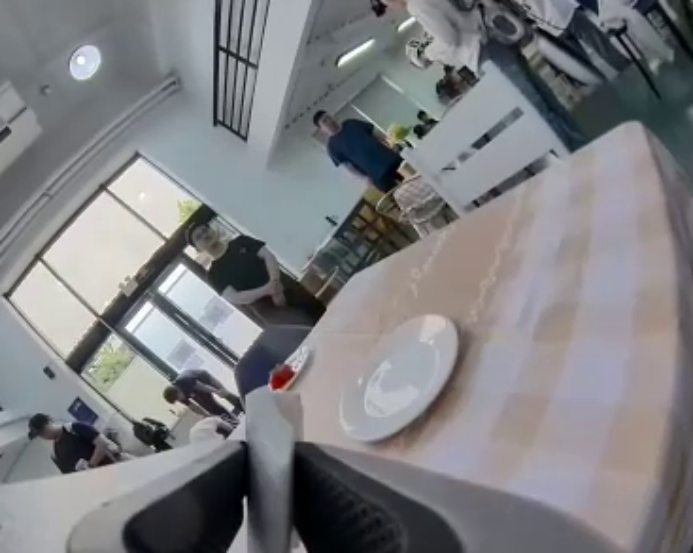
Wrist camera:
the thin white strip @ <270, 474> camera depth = 3.2 inches.
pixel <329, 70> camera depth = 162.4 inches.
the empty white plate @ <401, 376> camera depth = 11.1 inches.
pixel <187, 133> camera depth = 164.5 inches.
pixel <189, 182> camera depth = 158.5 inches.
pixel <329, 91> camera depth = 187.0 inches.
